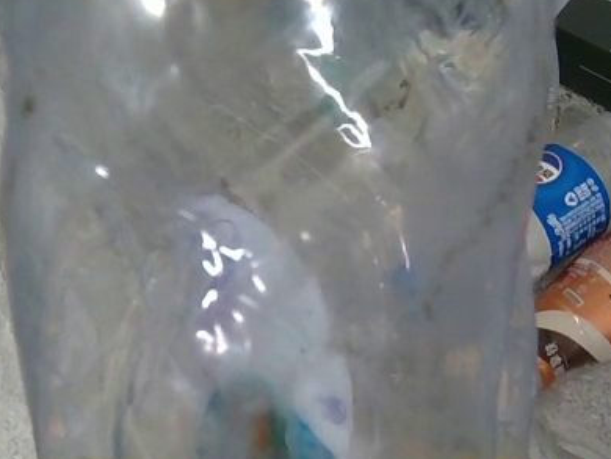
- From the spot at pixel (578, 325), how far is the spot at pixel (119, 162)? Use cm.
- Roughly 27.6 cm.
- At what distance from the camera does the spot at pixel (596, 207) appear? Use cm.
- 31.2 cm from the camera.
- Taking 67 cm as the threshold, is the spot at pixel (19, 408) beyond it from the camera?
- No.
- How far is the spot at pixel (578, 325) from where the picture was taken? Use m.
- Roughly 0.290 m from the viewpoint.
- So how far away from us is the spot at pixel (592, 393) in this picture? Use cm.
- The camera is 31.6 cm from the spot at pixel (592, 393).
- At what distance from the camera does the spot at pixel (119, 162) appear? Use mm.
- I'd say 63 mm.
